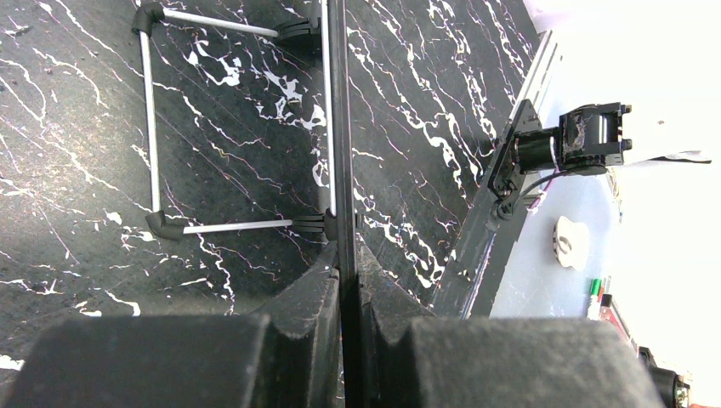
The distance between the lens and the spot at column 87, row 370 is 30 mm.
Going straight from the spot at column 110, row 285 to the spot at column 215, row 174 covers 98 mm.
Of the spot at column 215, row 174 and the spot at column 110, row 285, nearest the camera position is the spot at column 110, row 285.
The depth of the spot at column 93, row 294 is 219 mm.
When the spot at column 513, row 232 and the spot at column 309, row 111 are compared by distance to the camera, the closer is the spot at column 309, row 111.
